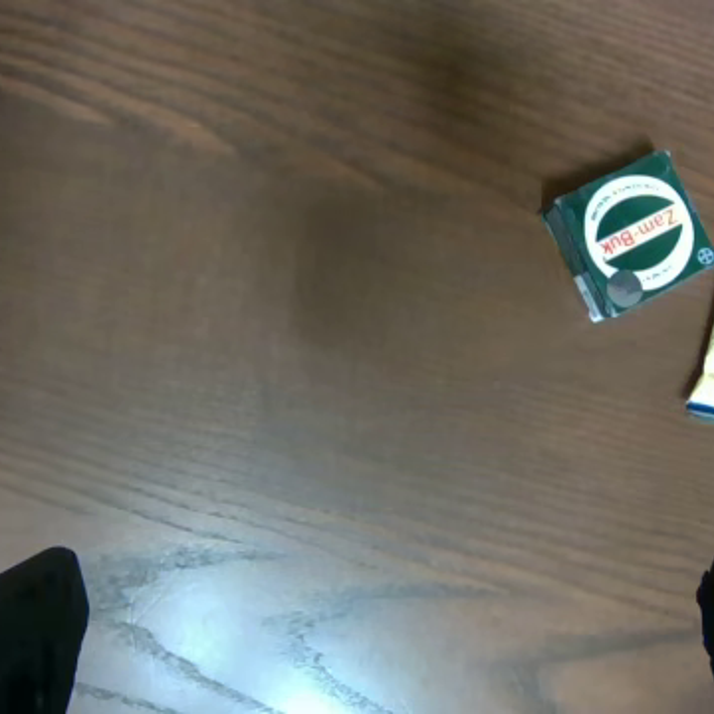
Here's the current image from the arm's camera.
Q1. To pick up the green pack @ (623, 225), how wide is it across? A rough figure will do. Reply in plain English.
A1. roughly 7 cm

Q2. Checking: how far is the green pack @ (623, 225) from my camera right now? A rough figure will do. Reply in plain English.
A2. 30 cm.

